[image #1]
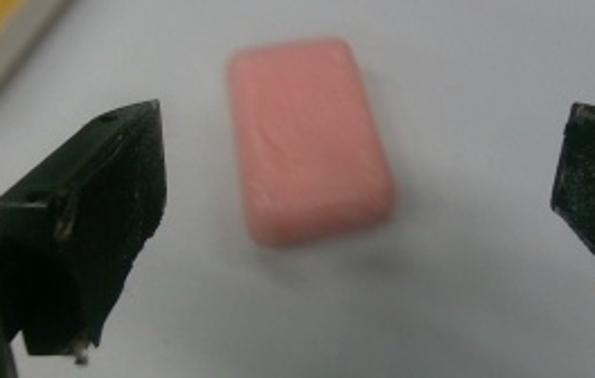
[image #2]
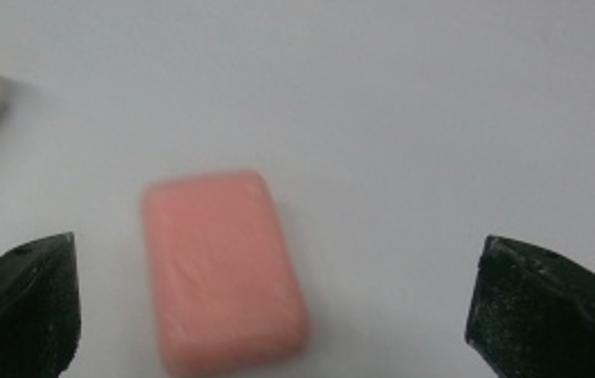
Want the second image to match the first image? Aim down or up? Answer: down
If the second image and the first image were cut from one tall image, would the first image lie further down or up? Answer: down
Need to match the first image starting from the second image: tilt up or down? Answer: down
